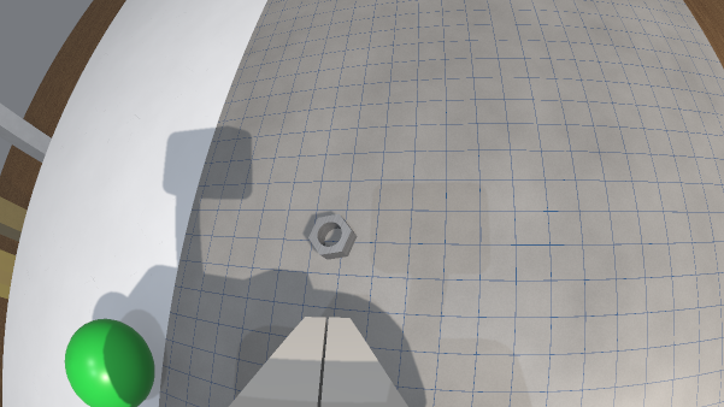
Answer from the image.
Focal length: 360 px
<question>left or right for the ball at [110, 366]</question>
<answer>Left</answer>
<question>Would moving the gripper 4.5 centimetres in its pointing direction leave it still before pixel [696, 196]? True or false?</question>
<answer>False</answer>
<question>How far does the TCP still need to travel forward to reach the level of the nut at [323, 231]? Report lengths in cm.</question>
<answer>About 6.6 centimetres</answer>
